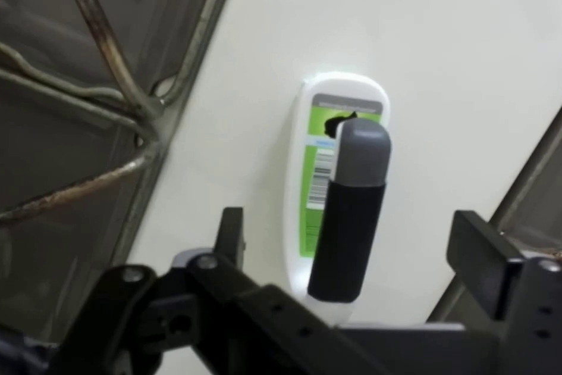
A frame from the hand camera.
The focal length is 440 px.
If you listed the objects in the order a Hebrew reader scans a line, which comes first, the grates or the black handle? the black handle
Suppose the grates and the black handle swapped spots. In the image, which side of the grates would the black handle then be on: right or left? left
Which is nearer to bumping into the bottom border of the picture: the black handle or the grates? the black handle
